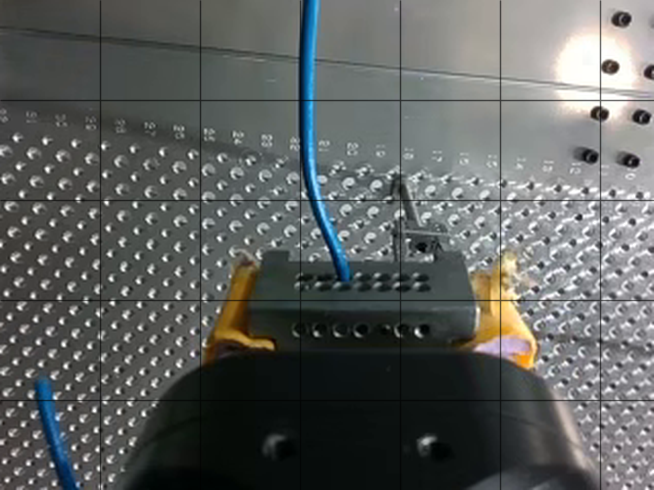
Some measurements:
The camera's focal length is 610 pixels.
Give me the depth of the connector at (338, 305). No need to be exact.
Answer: 115 millimetres
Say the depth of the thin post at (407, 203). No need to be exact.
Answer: 394 millimetres
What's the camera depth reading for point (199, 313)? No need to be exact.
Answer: 482 millimetres
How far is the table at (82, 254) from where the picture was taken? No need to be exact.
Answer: 467 millimetres
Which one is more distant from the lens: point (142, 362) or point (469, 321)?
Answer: point (142, 362)
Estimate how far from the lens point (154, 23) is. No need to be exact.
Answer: 406 millimetres
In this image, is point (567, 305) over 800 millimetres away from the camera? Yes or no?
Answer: no
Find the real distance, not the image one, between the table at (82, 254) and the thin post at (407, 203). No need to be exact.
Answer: 247 millimetres
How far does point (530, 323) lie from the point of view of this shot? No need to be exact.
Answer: 474 millimetres
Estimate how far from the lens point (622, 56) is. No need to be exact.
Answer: 402 millimetres
